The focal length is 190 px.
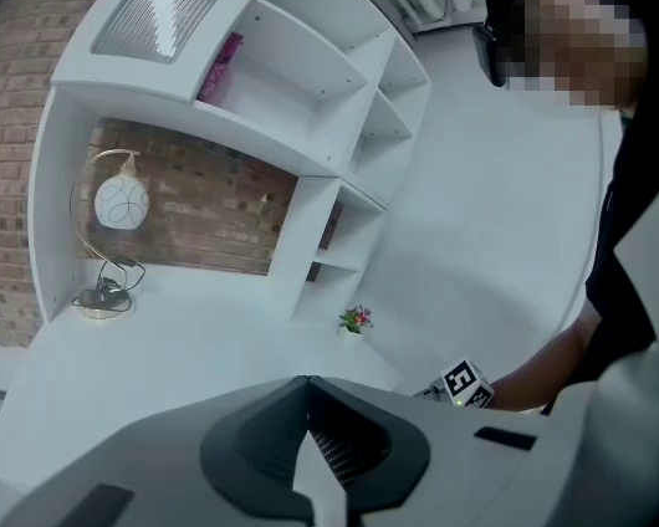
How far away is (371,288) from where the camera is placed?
0.92 m

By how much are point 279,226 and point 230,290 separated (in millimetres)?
349

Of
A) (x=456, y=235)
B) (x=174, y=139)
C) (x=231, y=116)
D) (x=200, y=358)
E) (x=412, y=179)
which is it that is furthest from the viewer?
(x=412, y=179)

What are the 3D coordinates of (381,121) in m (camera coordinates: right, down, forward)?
(0.211, -0.554, 0.646)

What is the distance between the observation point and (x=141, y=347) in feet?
0.89

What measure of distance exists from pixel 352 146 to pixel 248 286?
62.5cm

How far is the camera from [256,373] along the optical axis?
37.4 cm

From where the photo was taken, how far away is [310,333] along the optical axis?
24.81 inches

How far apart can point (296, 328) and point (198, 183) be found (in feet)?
2.04

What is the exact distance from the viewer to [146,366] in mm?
241

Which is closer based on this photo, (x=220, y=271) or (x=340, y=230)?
(x=220, y=271)

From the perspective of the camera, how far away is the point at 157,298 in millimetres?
434

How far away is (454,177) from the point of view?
0.71 metres

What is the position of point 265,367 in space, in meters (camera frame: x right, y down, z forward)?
(-0.155, 0.258, 0.404)

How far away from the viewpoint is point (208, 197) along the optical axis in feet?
1.90

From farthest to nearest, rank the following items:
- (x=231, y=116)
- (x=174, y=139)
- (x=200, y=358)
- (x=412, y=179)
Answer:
1. (x=412, y=179)
2. (x=174, y=139)
3. (x=200, y=358)
4. (x=231, y=116)

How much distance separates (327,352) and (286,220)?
0.50 metres

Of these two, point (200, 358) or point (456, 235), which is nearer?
point (200, 358)

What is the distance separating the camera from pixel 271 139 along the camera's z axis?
1.267 ft

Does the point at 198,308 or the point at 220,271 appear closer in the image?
the point at 198,308

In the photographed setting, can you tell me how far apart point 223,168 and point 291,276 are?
1.526ft

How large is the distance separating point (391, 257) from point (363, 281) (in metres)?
0.18

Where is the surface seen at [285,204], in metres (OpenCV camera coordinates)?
(-0.189, -0.262, 0.794)
